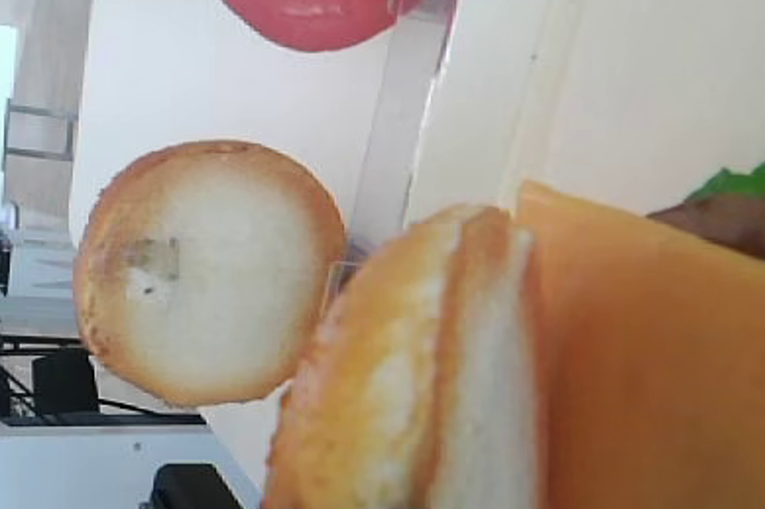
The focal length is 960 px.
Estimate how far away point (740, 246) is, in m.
0.153
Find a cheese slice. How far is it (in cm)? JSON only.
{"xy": [730, 392], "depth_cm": 14.9}
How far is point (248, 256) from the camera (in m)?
0.323
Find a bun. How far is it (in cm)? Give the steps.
Position in the image: (211, 246)
Opposite edges: (154, 391), (252, 144)
Size in the image = √((252 − 154)² + (391 − 144)²) = 266 px
True size ≈ 8.9 cm
Distance from the camera = focal length × true size / size in the image = 960 × 8.9 / 266 = 32.1 cm
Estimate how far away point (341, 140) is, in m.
0.367
